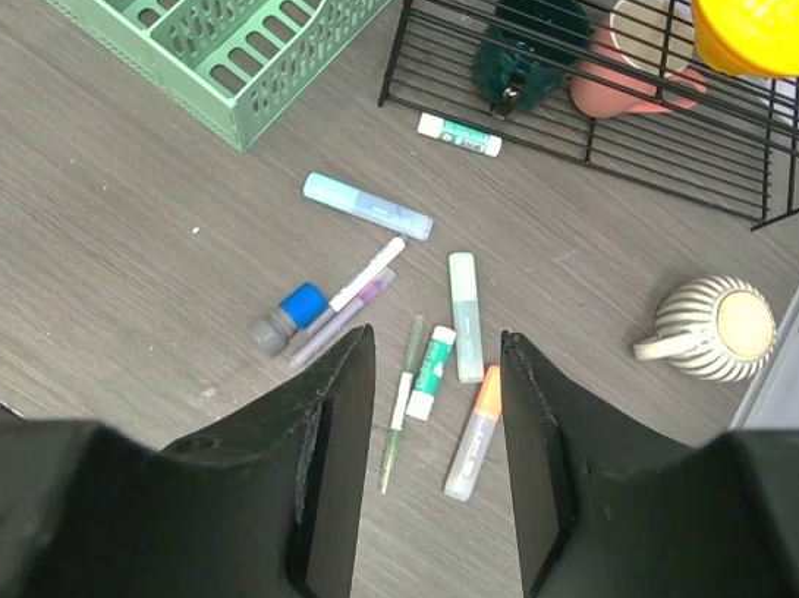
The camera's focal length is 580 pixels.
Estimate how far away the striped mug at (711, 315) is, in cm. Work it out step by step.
Real span ~ 9.2 cm
Edges: (695, 374), (723, 277)
Apparent span = sqrt((723 - 695)**2 + (374 - 277)**2) = 101 px
Depth = focal length * real span / apparent span = 580 * 9.2 / 101 = 52.8 cm
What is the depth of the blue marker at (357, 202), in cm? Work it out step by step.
Real span ~ 11.7 cm
Edges: (305, 182), (429, 231)
Apparent span = sqrt((429 - 305)**2 + (231 - 182)**2) = 133 px
Depth = focal length * real span / apparent span = 580 * 11.7 / 133 = 51.0 cm
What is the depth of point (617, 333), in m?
0.56
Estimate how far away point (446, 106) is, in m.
0.56
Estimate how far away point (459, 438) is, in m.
0.51
